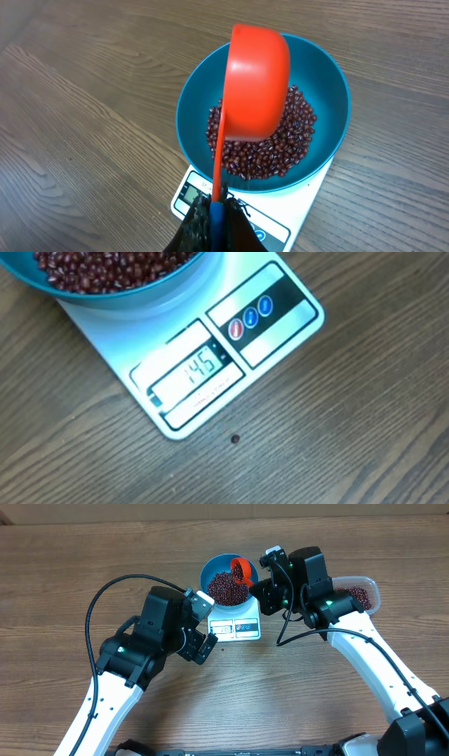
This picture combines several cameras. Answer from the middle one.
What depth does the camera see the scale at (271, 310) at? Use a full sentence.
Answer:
The depth of the scale at (271, 310) is 323 mm.
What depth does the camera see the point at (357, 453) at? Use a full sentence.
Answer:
The depth of the point at (357, 453) is 321 mm.
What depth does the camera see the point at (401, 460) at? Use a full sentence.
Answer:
The depth of the point at (401, 460) is 323 mm.
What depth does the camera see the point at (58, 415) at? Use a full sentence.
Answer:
The depth of the point at (58, 415) is 310 mm.
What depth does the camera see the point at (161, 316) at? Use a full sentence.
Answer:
The depth of the point at (161, 316) is 310 mm.
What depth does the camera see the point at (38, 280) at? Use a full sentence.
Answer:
The depth of the point at (38, 280) is 273 mm.
